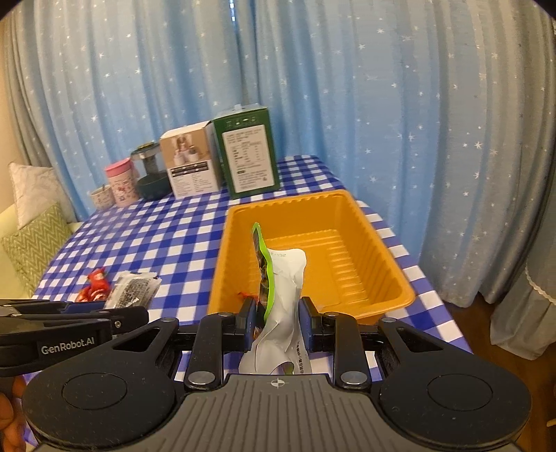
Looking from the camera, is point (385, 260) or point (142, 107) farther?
point (142, 107)

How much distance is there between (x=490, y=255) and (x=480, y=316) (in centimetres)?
35.1

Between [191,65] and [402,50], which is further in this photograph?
[191,65]

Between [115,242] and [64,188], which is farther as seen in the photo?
[64,188]

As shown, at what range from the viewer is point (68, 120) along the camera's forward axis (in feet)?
2.978

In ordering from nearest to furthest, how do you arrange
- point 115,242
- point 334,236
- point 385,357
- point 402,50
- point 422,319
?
point 385,357 < point 422,319 < point 334,236 < point 115,242 < point 402,50

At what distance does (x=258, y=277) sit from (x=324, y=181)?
0.349 meters

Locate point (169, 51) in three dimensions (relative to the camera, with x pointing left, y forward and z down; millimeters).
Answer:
(389, 694, -678)

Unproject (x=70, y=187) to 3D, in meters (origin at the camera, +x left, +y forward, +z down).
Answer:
(1.190, 1.126, -0.304)

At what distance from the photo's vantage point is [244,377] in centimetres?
5.8

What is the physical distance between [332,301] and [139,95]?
3.297 ft

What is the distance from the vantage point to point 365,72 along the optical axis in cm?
66.7

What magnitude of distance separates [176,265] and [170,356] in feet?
1.293

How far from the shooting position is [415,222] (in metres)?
0.989

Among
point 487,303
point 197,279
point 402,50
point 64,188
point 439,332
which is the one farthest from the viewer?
point 64,188

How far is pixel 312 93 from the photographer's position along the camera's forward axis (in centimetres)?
76.5

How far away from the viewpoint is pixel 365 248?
33.9 cm

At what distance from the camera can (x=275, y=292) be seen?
135 mm

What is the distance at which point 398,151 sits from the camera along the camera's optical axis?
0.803 m

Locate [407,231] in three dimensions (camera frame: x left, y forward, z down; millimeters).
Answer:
(-554, 1016, -42)

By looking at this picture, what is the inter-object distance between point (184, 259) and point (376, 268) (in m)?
0.326

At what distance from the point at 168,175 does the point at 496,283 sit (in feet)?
4.758

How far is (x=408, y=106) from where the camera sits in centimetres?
71.9
